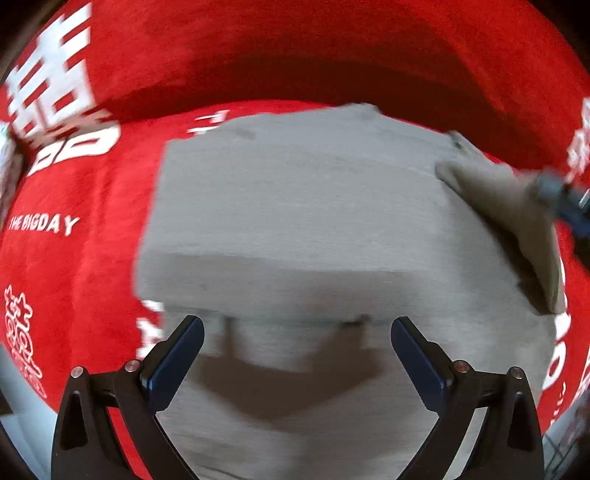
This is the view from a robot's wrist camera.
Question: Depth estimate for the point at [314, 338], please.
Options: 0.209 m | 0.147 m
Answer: 0.147 m

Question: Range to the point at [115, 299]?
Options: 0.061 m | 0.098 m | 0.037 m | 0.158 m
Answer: 0.158 m

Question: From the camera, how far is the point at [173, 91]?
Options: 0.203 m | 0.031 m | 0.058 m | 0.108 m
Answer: 0.203 m

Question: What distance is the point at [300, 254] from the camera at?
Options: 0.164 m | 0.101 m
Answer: 0.164 m

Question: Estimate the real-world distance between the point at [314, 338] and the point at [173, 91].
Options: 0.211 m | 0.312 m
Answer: 0.312 m

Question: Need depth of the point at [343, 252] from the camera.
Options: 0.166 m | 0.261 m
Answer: 0.166 m

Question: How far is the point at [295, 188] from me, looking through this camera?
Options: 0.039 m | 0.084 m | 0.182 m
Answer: 0.182 m

